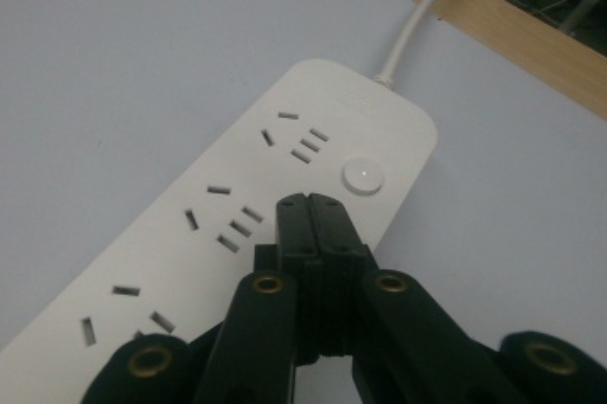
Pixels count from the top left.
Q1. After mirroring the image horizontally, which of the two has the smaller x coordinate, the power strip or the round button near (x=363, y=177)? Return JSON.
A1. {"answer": "the round button"}

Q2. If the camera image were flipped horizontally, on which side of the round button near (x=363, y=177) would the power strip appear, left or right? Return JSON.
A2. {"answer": "right"}

